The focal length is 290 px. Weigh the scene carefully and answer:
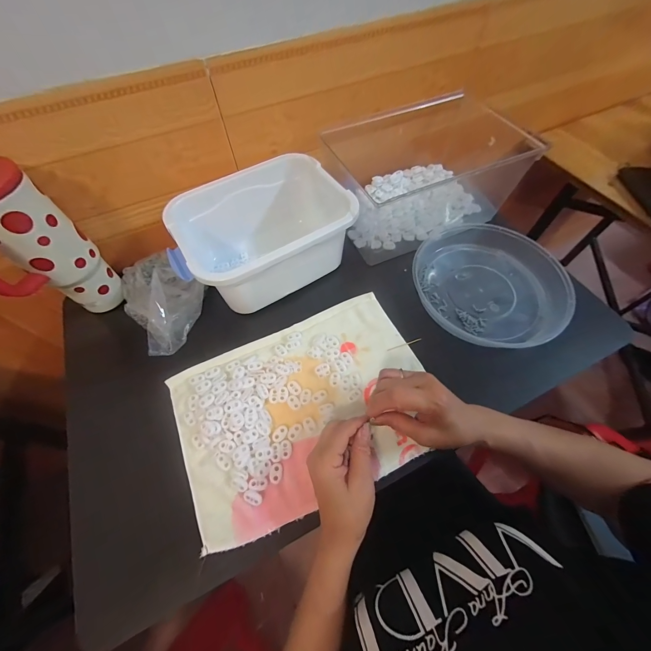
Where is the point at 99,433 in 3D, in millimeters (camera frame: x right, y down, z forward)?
(-318, 152, 406)

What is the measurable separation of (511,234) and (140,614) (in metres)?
0.764

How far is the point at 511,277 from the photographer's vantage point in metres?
0.497

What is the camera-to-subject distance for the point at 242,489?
0.339 m

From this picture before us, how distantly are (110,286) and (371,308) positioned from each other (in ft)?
1.381

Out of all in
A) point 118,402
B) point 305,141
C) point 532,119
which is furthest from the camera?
point 532,119

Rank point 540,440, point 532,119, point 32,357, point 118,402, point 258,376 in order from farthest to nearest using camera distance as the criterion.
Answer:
point 532,119 → point 32,357 → point 118,402 → point 258,376 → point 540,440

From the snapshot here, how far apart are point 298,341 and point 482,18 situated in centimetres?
58.8

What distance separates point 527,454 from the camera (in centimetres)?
31.4

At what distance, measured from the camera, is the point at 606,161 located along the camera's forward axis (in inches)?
26.87

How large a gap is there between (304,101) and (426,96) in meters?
0.236

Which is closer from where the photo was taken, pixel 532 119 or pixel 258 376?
pixel 258 376

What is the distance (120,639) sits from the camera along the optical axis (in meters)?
0.329

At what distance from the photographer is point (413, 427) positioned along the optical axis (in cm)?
30.9

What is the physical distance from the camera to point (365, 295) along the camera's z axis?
19.08 inches

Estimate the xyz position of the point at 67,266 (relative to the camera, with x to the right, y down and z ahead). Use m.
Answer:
(-0.348, -0.079, 0.390)

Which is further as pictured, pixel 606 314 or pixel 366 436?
pixel 606 314

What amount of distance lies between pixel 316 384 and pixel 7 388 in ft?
2.439

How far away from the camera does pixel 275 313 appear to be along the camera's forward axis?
54.5 centimetres

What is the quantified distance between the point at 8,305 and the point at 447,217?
0.791m

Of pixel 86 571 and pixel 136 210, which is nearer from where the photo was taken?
pixel 86 571

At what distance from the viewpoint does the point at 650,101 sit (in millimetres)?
759

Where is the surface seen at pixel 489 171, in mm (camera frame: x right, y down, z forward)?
(306, -288, 539)
